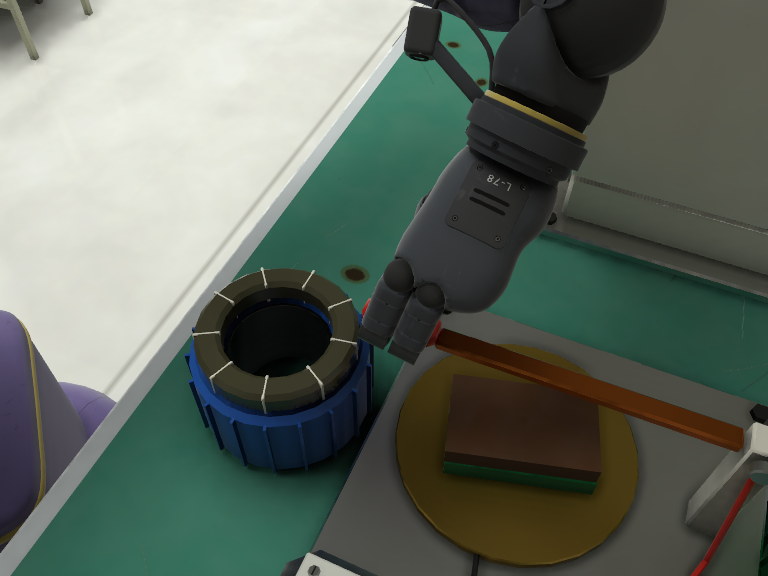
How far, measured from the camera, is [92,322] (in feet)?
5.119

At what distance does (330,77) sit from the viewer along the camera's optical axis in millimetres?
2147

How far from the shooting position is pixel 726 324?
0.595 m

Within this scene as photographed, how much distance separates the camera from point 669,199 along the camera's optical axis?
597 millimetres

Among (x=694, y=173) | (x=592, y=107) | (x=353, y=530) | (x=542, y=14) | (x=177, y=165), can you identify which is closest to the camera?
(x=542, y=14)

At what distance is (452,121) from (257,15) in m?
1.823

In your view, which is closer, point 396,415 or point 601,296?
point 396,415

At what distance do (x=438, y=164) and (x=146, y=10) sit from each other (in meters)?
2.022

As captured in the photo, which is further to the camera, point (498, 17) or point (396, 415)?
point (396, 415)

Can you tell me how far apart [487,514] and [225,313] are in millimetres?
220

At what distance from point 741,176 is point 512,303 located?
20.2 cm

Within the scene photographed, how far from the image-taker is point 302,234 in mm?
656

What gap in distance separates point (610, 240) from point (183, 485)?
41.1 cm

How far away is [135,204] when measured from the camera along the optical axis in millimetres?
1794

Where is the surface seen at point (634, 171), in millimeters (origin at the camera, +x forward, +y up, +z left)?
(592, 96, -206)

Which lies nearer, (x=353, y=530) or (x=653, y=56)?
(x=353, y=530)

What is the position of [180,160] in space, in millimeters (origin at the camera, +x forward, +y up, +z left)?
(1902, 338, 539)

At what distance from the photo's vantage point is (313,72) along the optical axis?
216.3cm

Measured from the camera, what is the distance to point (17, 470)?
83.6cm

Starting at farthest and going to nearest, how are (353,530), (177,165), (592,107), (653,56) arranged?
1. (177,165)
2. (653,56)
3. (353,530)
4. (592,107)

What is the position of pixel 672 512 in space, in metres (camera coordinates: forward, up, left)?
(0.482, -0.151, -0.193)

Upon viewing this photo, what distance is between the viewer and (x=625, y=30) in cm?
33.8

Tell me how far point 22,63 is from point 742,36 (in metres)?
2.219
